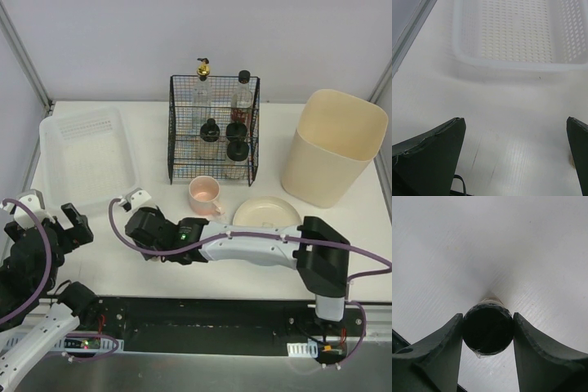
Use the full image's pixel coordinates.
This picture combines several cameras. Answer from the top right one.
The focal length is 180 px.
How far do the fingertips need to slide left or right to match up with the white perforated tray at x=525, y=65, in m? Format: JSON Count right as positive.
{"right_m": 0.015}
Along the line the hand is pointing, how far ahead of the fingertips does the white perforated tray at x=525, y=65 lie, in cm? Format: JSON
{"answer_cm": 15.4}
